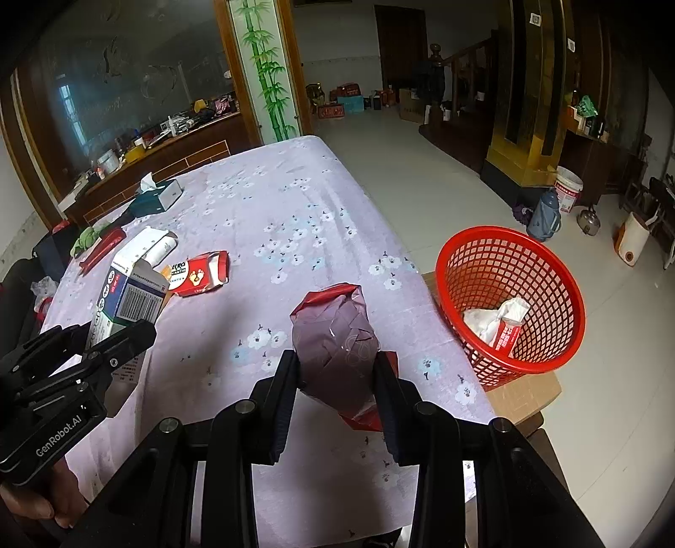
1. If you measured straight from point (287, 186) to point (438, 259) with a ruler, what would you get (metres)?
0.354
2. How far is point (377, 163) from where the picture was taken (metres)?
2.141
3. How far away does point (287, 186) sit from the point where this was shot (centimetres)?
49.5
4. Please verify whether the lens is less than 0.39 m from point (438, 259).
Yes
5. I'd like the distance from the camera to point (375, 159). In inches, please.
86.8
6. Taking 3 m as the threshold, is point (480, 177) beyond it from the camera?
No
